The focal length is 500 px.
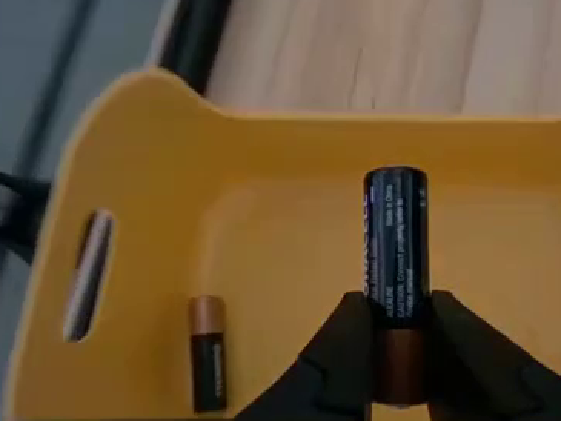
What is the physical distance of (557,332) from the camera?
17.4 centimetres

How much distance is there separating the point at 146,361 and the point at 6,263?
1318 millimetres

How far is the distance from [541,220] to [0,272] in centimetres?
142.8

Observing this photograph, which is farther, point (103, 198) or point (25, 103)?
point (25, 103)

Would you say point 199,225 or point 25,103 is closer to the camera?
point 199,225

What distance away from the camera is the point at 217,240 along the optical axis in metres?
0.229

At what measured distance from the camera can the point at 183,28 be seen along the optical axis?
257mm

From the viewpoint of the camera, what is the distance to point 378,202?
3.91 inches

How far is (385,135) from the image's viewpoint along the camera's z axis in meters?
0.185

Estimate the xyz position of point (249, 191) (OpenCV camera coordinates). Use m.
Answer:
(-0.013, -0.008, 0.228)

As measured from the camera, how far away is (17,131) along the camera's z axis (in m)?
1.440

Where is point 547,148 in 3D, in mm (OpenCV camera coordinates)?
(93, -22, 163)

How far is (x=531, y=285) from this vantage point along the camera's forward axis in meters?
0.182

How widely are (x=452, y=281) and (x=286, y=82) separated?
124 mm

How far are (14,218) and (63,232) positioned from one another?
1.137 meters

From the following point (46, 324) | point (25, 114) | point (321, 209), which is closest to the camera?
point (46, 324)

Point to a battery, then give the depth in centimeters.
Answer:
(395, 249), 9.5 centimeters

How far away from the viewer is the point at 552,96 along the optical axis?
0.198m
